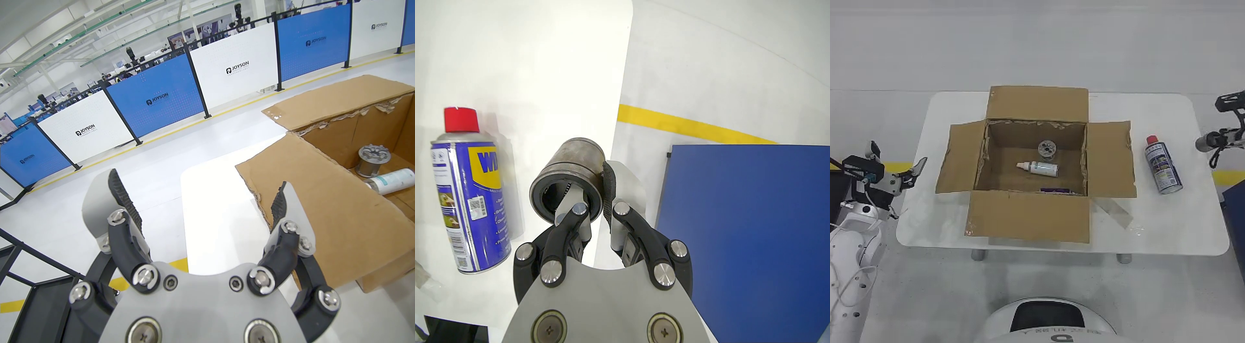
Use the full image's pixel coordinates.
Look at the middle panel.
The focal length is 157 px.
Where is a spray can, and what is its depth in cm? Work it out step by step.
Position in the image: (470, 200)
Opposite edges: (456, 107), (482, 271)
Apparent size = sqrt((482 - 456)^2 + (271 - 107)^2) = 166 px
Real size: about 18.6 cm
Distance = focal length * real size / apparent size = 157 * 18.6 / 166 = 17.6 cm
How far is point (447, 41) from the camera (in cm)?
18.3
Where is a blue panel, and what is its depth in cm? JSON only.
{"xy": [739, 227], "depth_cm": 45.9}
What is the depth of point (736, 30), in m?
0.894
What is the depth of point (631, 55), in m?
0.873
